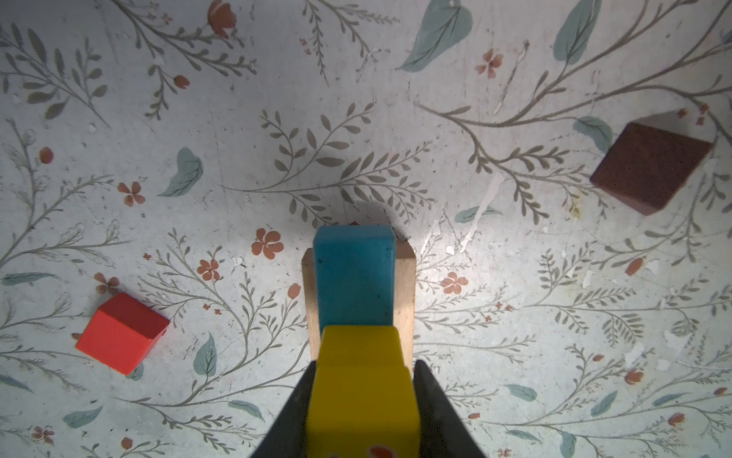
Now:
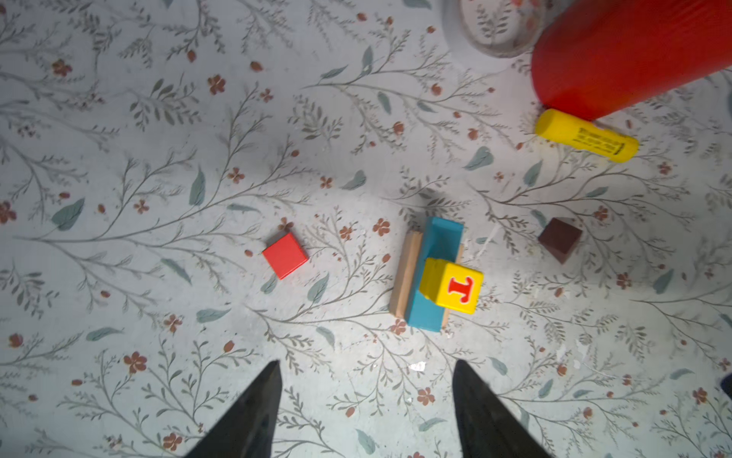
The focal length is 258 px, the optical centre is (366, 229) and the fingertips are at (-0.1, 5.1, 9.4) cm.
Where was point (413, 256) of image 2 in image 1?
[312, 306]
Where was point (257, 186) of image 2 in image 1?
[23, 236]
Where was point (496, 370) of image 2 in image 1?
[518, 398]
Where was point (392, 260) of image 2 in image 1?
[303, 293]
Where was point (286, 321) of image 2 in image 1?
[183, 404]
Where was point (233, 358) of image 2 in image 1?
[140, 452]
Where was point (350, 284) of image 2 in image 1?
[251, 341]
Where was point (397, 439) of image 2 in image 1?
out of view
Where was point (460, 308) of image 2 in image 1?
out of view
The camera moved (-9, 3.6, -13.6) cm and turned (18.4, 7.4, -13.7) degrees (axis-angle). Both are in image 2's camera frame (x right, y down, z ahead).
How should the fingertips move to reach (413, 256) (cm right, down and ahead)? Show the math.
In image 1: (312, 306)
Lens distortion: small
Corrected for the turn = (312, 306) rotated by (-18.4, -7.4, 13.7) degrees = (232, 391)
Shift in x = 232 - 413 = -181 px
Pixels from centre = 232 - 366 = -134 px
Depth = (focal length * move right - pixels from centre * move ahead) / shift = (258 * (-9) - (-134) * (-13.6)) / (-181) = (-2322 - 1822.4) / (-181) = -4144.4 / (-181) = 22.9 cm
Right of the camera = (x - centre x) * depth / focal length = (413 - 366) * 22.9 / 258 = 4.2 cm
Down from the camera = (y - centre y) * depth / focal length = (256 - 229) * 22.9 / 258 = 2.4 cm
Offset = (right, down, depth) - fingertips = (4.2, 2.4, 22.9) - (-0.1, 5.1, 9.4) = (4.3, -2.7, 13.5) cm
Between the fingers? no
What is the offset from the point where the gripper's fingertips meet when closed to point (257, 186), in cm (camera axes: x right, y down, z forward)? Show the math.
In image 1: (23, 236)
Lens distortion: small
Corrected for the turn = (23, 236) rotated by (-18.4, -7.4, 13.7) degrees = (-93, 224)
Shift in x = -93 - 257 = -350 px
Pixels from centre = -93 - 366 = -459 px
Depth = (focal length * move right - pixels from centre * move ahead) / shift = (258 * (-9) - (-459) * (-13.6)) / (-350) = (-2322 - 6242.4) / (-350) = -8564.4 / (-350) = 24.5 cm
Right of the camera ~ -10.4 cm
Down from the camera ~ -3.8 cm
Offset = (right, down, depth) - fingertips = (-10.4, -3.8, 24.5) - (-0.1, 5.1, 9.4) = (-10.3, -8.9, 15.1) cm
Between the fingers? no
